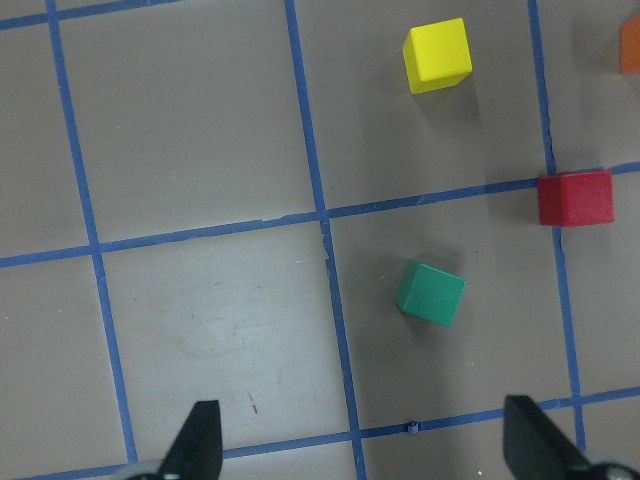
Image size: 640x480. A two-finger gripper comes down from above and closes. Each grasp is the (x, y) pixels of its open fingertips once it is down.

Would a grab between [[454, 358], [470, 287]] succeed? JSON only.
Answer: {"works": false, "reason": "slips"}

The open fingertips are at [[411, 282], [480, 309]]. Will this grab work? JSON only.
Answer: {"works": false, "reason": "finger_hits_object"}

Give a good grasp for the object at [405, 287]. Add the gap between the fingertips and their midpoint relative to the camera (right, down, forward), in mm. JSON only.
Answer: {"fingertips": [[386, 276], [468, 305]], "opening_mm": 89, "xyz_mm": [105, 53, 471]}

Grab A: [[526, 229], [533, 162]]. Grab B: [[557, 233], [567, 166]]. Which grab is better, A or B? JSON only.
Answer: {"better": "B", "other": "slips"}

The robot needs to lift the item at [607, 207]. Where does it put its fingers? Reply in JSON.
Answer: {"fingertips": [[556, 157], [586, 240]]}

